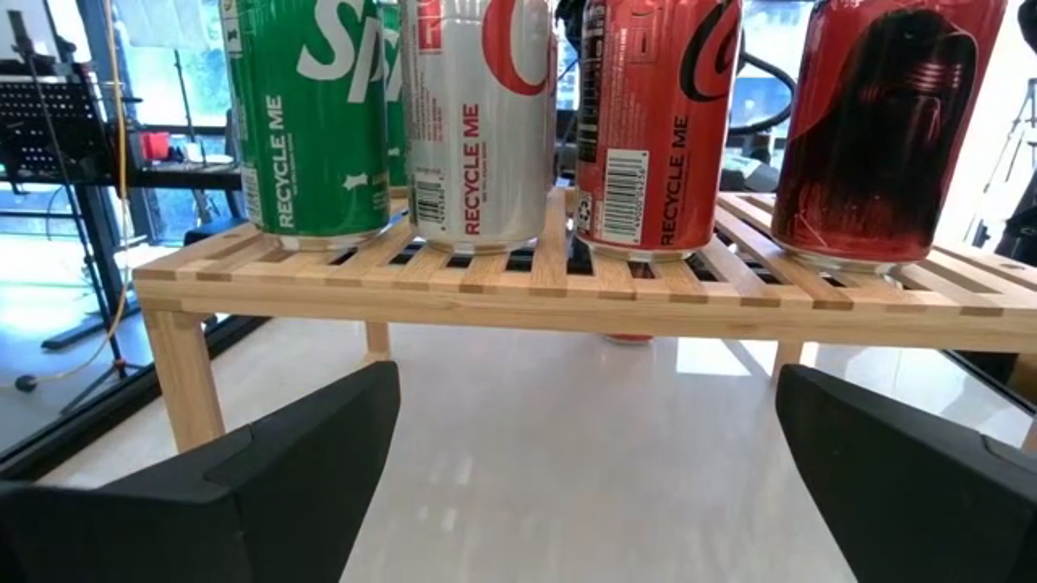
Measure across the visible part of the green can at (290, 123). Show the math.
Real size ≈ 6.1 cm
Endpoints: (239, 127), (385, 118)
Apparent size = √((385 - 239)² + (127 - 118)²) = 146 px
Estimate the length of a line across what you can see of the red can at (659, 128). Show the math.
Real size ≈ 6.2 cm
Endpoints: (579, 125), (725, 132)
Apparent size = √((725 - 579)² + (132 - 125)²) = 146 px
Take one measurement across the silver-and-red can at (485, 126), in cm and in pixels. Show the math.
Real size ≈ 6.3 cm
Endpoints: (409, 126), (551, 126)
Apparent size = 551 - 409 = 142 px
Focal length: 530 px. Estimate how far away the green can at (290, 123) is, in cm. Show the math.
Distance from the camera = focal length × real size / apparent size = 530 × 6.1 / 146 = 22.1 cm
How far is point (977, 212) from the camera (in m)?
2.65
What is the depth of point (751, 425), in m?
0.43
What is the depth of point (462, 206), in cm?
22.7
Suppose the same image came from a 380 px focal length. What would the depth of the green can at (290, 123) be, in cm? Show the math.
Distance from the camera = focal length × real size / apparent size = 380 × 6.1 / 146 = 15.9 cm
